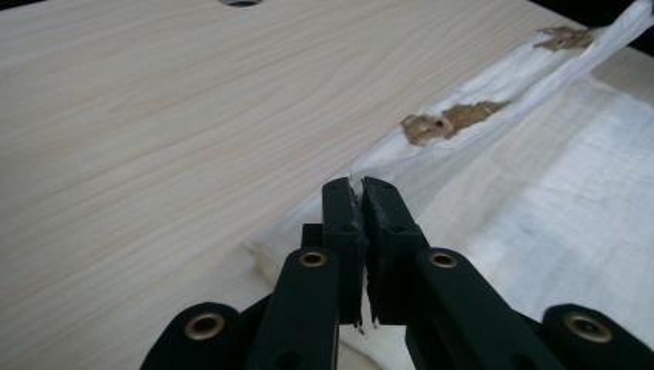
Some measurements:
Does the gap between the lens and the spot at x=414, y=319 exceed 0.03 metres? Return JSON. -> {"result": true}
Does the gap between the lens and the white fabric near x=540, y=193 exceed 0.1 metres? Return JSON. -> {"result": true}
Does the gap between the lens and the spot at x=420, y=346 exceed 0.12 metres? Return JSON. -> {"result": false}
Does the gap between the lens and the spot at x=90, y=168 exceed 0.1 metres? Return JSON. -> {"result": true}
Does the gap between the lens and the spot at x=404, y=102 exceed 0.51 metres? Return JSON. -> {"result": false}
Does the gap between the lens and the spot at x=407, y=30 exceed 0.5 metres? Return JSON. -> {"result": false}
